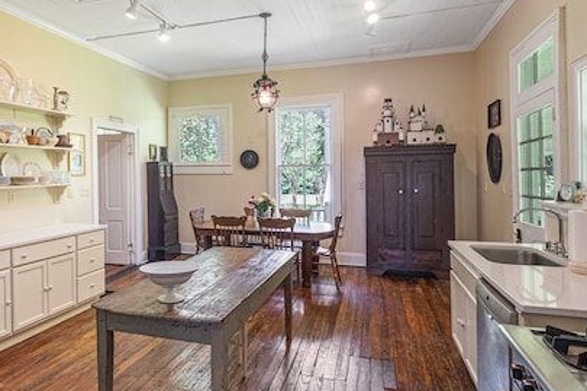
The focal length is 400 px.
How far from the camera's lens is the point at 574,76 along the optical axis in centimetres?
310

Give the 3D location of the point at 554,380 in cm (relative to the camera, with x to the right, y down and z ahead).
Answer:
(66, 48, 121)

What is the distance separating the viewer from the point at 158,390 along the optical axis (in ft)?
8.56

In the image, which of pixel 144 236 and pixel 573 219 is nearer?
pixel 573 219

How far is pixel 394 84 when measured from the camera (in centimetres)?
609

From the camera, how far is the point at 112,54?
16.7 feet

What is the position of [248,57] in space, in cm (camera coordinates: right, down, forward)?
(-69, -205, 583)

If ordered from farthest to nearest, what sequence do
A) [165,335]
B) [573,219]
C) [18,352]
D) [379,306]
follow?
[379,306] → [18,352] → [573,219] → [165,335]

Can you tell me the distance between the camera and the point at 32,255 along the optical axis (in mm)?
3120

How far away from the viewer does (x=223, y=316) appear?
75.5 inches

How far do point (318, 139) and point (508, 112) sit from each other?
2585 millimetres

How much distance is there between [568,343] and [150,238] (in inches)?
219

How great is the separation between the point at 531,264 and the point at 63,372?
132 inches

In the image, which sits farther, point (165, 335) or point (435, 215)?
point (435, 215)

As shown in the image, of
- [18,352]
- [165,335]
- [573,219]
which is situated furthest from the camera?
[18,352]

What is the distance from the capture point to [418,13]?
4.51 meters

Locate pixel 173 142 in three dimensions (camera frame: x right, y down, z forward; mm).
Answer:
(-2124, -924, 6740)

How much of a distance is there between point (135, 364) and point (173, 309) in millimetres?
1318

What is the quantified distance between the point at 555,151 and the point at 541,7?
1212 millimetres

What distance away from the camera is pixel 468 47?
5.87 meters

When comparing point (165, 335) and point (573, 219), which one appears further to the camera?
point (573, 219)

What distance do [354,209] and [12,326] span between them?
4632 mm

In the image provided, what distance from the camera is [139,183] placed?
5.85 metres
